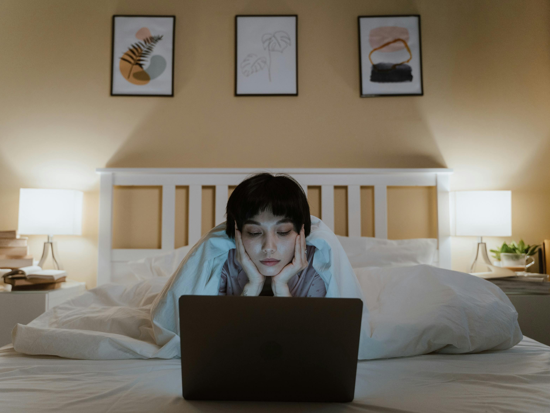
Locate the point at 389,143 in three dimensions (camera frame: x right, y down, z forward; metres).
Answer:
(0.60, -0.33, 2.13)

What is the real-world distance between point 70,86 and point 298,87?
121 cm

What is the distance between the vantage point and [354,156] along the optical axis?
6.97 ft

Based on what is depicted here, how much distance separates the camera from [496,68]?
2156mm

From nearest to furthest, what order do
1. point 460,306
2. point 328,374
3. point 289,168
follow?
point 328,374
point 460,306
point 289,168

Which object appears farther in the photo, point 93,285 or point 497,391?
point 93,285

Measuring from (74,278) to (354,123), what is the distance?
166 cm

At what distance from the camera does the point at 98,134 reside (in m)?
2.12

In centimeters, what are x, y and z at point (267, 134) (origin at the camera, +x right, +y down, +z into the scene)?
(-4, -38, 213)

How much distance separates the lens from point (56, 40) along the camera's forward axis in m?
2.15

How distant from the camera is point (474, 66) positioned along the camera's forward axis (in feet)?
7.08

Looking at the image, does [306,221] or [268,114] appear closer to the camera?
[306,221]

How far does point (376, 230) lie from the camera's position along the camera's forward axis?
2050mm

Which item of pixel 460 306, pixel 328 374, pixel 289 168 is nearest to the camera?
pixel 328 374

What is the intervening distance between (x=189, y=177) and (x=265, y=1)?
1.03 meters

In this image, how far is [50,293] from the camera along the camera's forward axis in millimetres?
1665

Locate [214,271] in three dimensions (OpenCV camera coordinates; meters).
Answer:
(-0.16, 0.17, 1.07)

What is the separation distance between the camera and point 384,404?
0.66 metres

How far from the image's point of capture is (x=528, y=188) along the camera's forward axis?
2107 mm

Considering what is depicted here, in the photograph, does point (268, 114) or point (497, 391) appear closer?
point (497, 391)

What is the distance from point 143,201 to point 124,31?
0.90 meters

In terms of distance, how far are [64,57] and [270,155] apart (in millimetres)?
1223

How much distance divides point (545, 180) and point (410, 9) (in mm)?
1134
